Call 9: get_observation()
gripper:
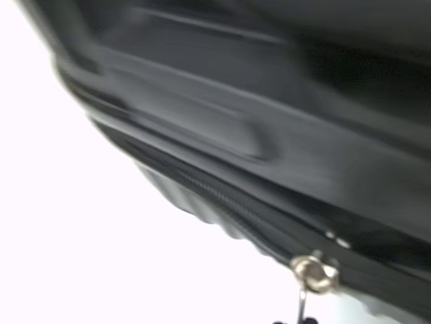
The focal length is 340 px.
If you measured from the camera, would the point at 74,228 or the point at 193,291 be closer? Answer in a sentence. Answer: The point at 193,291 is the nearer one.
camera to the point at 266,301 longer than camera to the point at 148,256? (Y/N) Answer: N
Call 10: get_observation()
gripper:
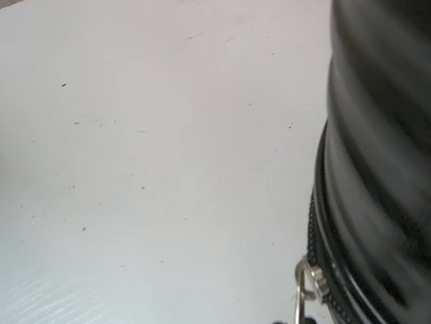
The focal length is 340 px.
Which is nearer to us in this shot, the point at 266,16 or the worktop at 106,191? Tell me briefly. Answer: the worktop at 106,191
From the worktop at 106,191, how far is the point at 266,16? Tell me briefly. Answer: Around 239 millimeters.
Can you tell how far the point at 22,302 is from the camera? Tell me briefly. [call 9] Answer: Estimated at 230 millimeters.
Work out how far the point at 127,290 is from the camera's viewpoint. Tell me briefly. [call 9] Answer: Approximately 217 millimeters.
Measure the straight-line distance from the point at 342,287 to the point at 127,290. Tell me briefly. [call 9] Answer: Just about 164 millimeters.
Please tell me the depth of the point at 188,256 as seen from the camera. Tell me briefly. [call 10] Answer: Around 229 millimeters.
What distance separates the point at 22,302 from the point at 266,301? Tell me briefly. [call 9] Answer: Close to 145 millimeters.
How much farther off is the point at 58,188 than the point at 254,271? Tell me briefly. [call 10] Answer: About 74 millimeters.
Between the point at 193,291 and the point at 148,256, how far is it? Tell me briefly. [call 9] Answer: Around 38 millimeters, point to point.
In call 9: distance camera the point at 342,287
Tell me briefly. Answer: About 80 millimeters from the camera.
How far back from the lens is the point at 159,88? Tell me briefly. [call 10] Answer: About 334 millimeters from the camera.
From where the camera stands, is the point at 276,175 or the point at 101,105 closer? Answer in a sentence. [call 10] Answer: The point at 276,175 is closer to the camera.
